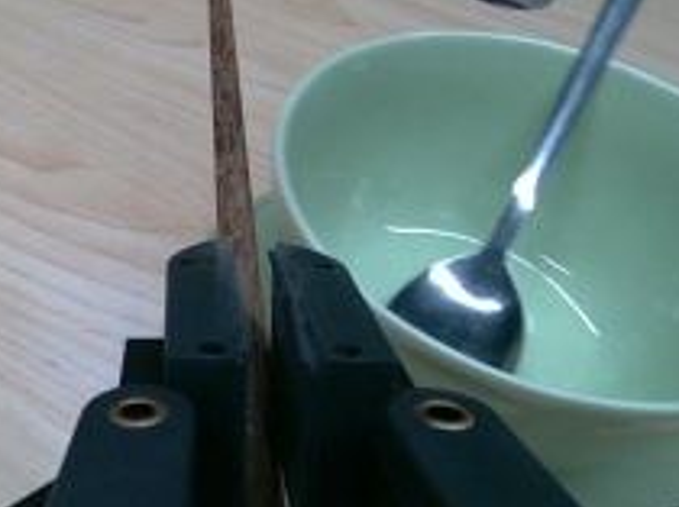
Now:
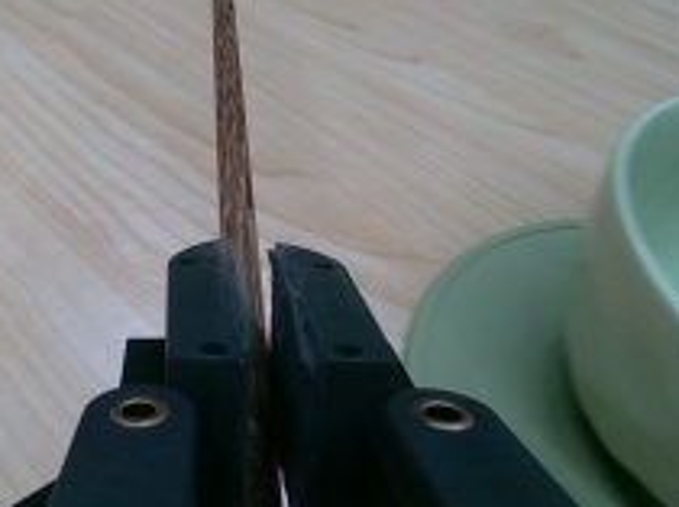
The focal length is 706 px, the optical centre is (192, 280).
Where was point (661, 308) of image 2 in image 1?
[299, 238]
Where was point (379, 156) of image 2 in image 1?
[156, 138]
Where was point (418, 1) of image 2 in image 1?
out of view
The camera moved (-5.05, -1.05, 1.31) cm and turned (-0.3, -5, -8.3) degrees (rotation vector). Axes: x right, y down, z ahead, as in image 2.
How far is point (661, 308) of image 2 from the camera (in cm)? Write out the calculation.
Match in image 1: (299, 238)
Lens distortion: small
Corrected for the turn = (299, 238) rotated by (0.3, 5, 8.3) degrees = (368, 254)
Shift in x = 368 − 661 = -293 px
Pixels from centre = 368 − 192 = 176 px
Depth = (focal length × move right − pixels from centre × move ahead) / shift = (706 × (-5.05) − 176 × 1.31) / (-293) = (-3565.3 − 230.56) / (-293) = -3795.86 / (-293) = 13.0 cm
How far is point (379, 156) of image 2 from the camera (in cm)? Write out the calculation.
Match in image 1: (156, 138)
Lens distortion: small
Corrected for the turn = (156, 138) rotated by (0.3, 5, 8.3) degrees = (239, 135)
Shift in x = 239 − 379 = -140 px
Pixels from centre = 239 − 192 = 47 px
Depth = (focal length × move right − pixels from centre × move ahead) / shift = (706 × (-5.05) − 47 × 1.31) / (-140) = (-3565.3 − 61.57) / (-140) = -3626.87 / (-140) = 25.9 cm
